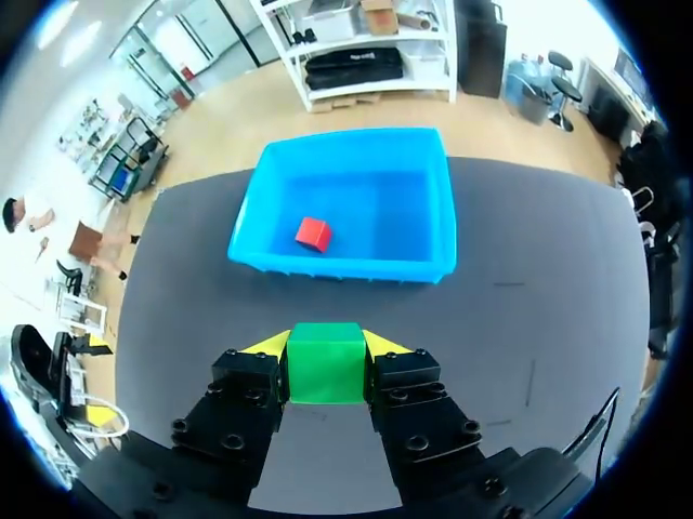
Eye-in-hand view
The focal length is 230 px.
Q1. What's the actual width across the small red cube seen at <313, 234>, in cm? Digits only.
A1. 3.9

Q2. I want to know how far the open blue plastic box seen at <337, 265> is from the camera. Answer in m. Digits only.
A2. 0.195

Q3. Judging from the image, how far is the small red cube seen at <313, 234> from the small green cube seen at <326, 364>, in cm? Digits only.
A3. 18.3

